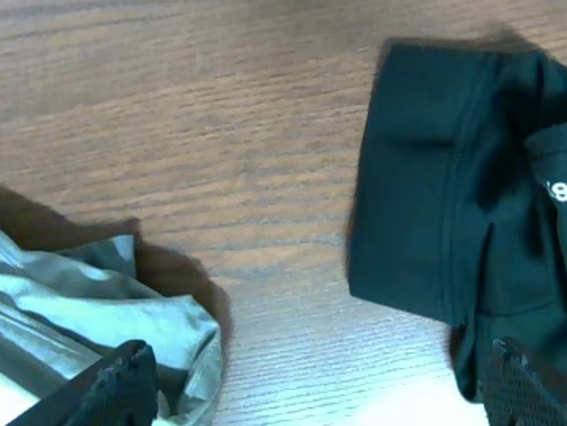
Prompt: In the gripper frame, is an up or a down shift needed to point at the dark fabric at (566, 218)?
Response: down

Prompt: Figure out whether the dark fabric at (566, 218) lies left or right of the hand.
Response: right

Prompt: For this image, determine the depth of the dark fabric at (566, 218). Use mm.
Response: 265

